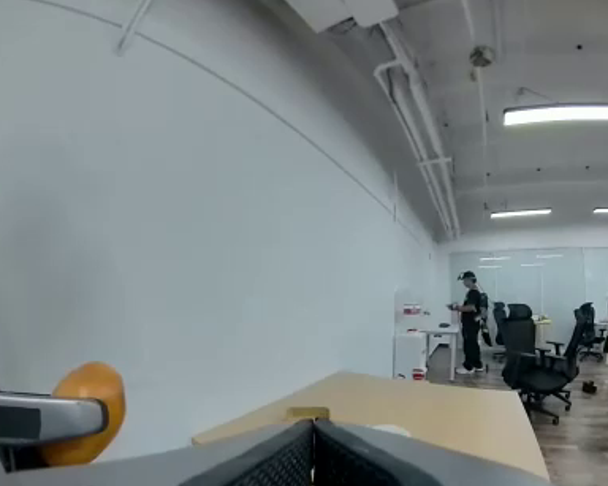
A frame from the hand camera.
Which is further into the scene, the spot at pixel (478, 356) or the spot at pixel (418, 299)?
the spot at pixel (478, 356)
How distant is the spot at pixel (418, 299) from the spot at pixel (478, 122)? Roughly is fine.
9 ft
From where this photo was taken, how far away is the spot at pixel (478, 122)? Roughly is fine.
9 ft
